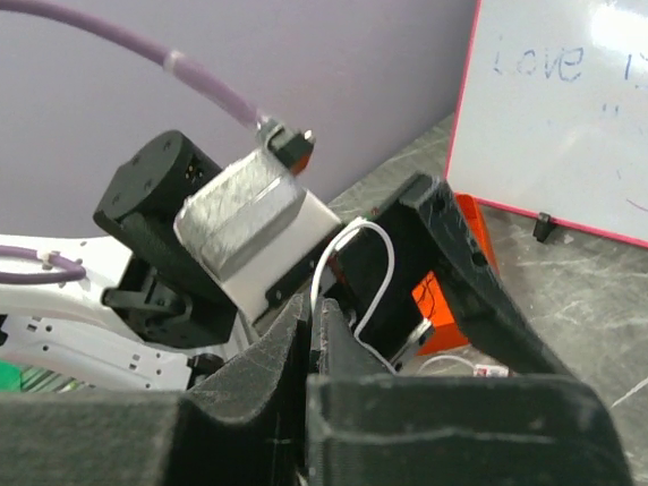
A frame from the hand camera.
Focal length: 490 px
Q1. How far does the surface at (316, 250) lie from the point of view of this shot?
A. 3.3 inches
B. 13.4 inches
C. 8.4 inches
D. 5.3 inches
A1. C

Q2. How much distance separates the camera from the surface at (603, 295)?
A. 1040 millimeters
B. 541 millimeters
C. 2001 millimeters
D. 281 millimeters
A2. B

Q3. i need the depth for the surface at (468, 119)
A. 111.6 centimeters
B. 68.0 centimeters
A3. B

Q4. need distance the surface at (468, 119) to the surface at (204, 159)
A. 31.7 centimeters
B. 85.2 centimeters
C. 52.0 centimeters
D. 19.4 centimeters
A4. C

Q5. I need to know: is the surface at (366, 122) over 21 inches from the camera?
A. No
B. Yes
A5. B

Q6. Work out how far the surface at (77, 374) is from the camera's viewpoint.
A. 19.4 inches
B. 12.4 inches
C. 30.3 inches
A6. A

